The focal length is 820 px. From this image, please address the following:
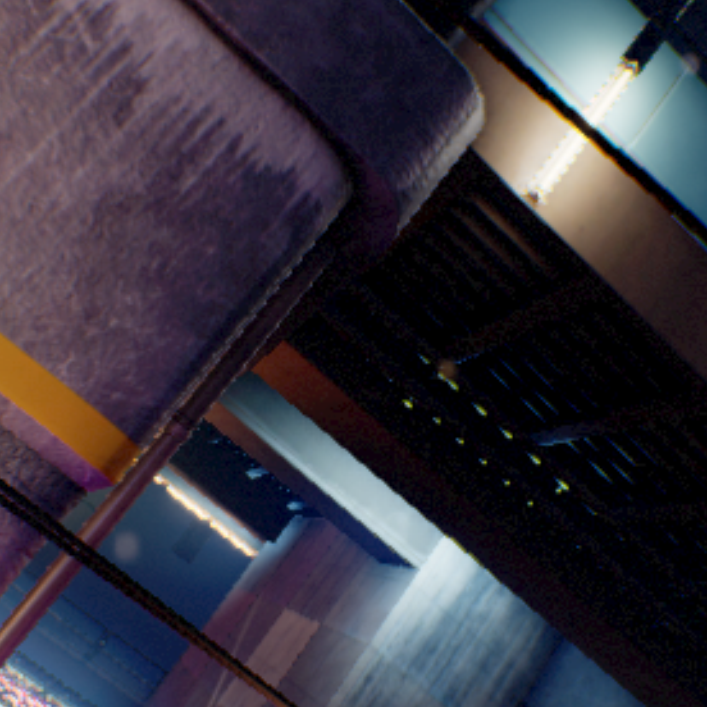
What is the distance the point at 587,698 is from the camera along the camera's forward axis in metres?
15.6

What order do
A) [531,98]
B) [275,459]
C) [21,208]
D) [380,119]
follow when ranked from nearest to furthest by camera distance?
[21,208] → [380,119] → [531,98] → [275,459]

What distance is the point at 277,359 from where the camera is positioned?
11.5 metres

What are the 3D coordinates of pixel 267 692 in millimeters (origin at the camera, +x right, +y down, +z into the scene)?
(-395, 1539, 3520)

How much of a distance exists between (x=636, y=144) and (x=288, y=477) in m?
10.7

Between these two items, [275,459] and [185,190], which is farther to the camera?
[275,459]

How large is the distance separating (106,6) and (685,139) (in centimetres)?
596

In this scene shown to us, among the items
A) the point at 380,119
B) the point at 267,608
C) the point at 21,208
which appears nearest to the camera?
the point at 21,208

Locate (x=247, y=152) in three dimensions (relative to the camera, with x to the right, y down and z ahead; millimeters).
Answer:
(-845, -1498, 6477)

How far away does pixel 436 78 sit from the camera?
7.11 m

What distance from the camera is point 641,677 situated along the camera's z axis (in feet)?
42.5

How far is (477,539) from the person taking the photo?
1246 cm

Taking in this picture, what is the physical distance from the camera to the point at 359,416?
11.3m

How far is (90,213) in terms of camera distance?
5.95 meters

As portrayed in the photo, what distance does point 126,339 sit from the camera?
5887mm

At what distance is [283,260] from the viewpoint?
655 centimetres

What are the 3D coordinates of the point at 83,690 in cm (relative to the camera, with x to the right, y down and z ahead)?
(-867, 1079, 2458)

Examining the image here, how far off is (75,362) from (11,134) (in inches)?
65.3

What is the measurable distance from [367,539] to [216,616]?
11104mm

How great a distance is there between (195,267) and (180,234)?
0.27 meters

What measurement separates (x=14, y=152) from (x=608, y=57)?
19.6 ft

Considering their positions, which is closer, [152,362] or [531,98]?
[152,362]
